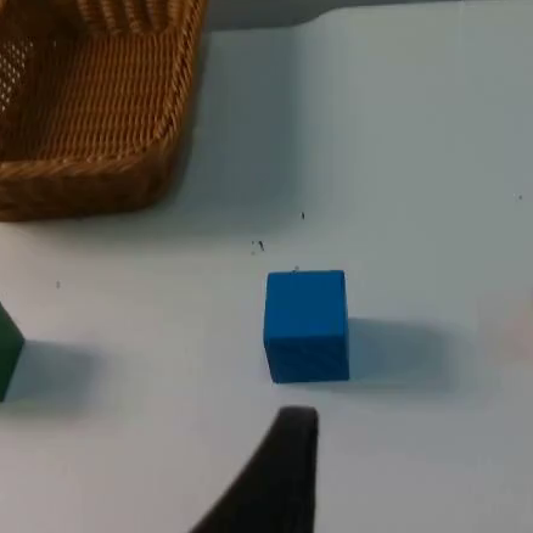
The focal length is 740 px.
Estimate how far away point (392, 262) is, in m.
0.530
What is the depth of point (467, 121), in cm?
63.1
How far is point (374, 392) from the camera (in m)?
0.459
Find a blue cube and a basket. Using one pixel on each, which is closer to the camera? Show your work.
Blue cube: pixel (306, 310), depth ≈ 44.1 cm
Basket: pixel (76, 65), depth ≈ 71.1 cm
Compare the depths: 44.1 < 71.1
Closer to the camera: blue cube
